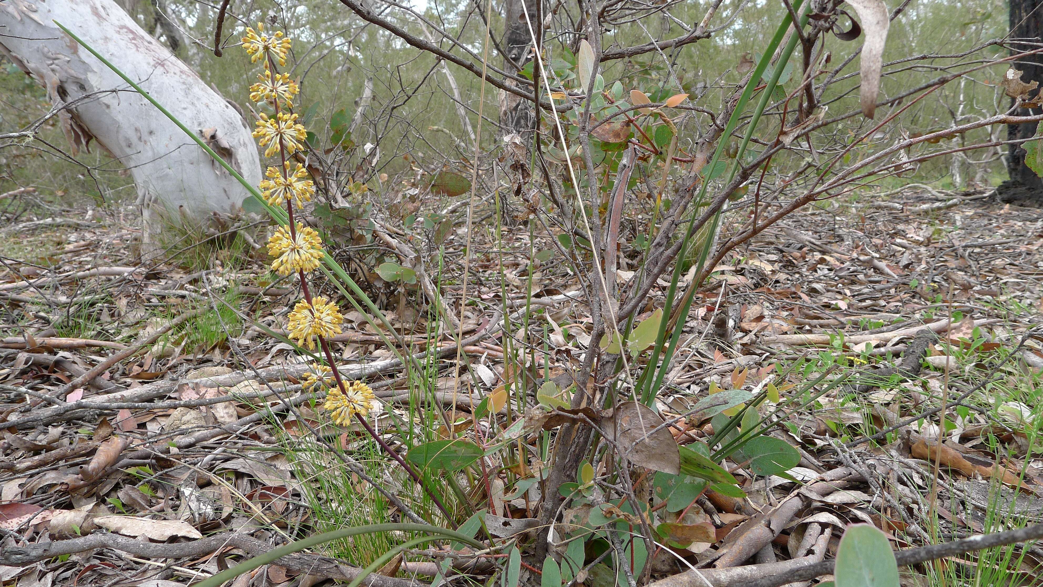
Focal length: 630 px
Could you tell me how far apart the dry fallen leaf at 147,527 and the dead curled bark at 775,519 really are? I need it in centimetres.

approx. 70.2 centimetres

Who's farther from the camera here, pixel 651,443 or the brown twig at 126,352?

the brown twig at 126,352

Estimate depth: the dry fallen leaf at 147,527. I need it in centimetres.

approx. 73.4 centimetres

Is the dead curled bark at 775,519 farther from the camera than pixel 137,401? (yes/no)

no

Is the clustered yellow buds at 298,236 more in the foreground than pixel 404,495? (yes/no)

yes

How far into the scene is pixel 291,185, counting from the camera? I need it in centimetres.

approx. 51.1 centimetres

